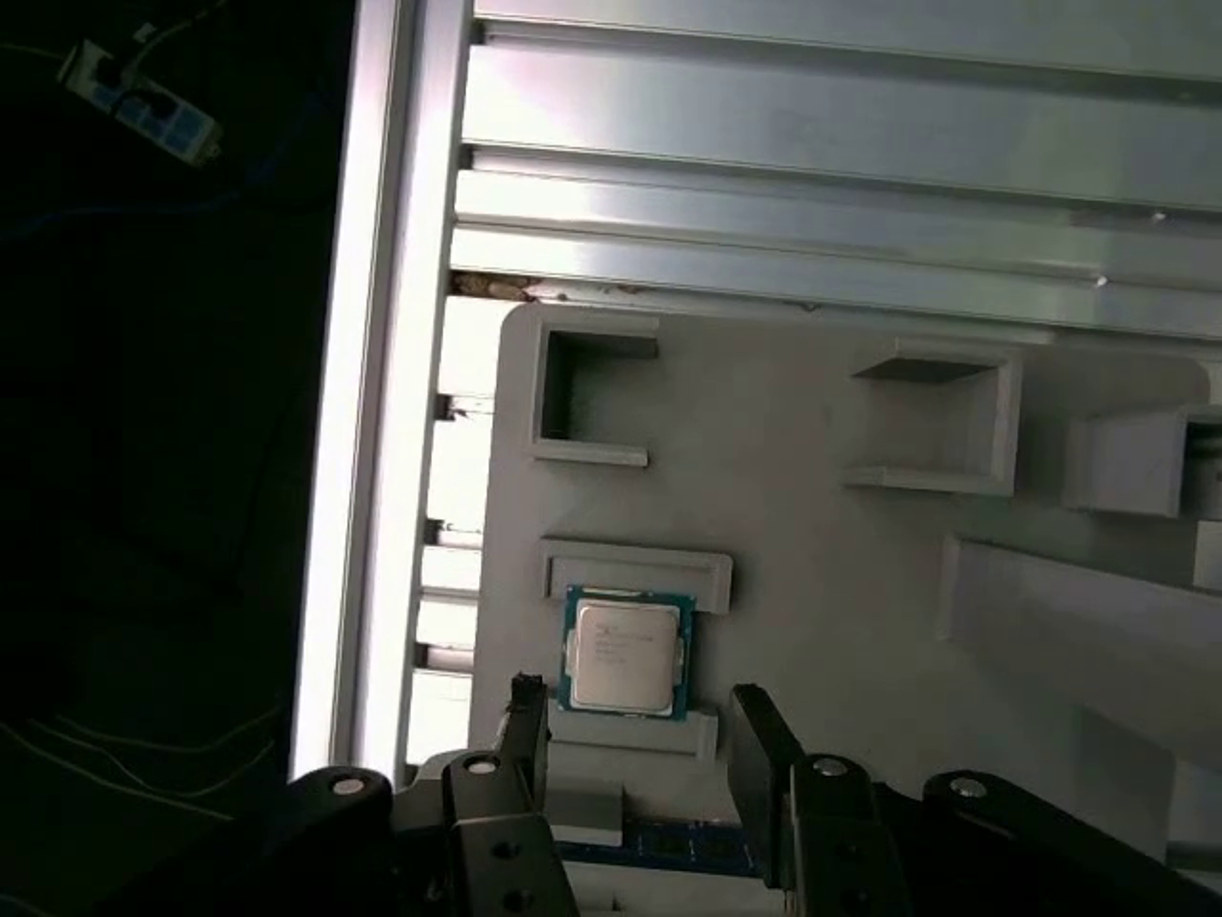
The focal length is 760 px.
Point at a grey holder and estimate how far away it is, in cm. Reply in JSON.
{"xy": [944, 396], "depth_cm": 22.5}
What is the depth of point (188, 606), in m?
1.098
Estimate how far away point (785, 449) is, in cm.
23.1
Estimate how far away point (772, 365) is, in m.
0.231
